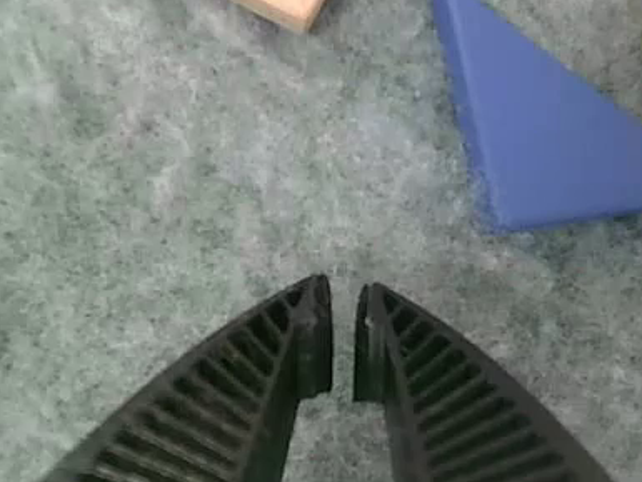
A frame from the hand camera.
For the blue triangle seen at (549,127) versus the point at (432,457), the deeper object is the blue triangle seen at (549,127).
The camera is separated from the point at (125,379) by 0.138 m.
From the viewpoint of this photo, the point at (170,276) is 0.139 m away.
The distance between the lens and the point at (347,102) is 0.142 m.
The photo places the point at (624,17) at a depth of 0.149 m.
The distance from the camera to the point at (641,374) is 0.149 m.
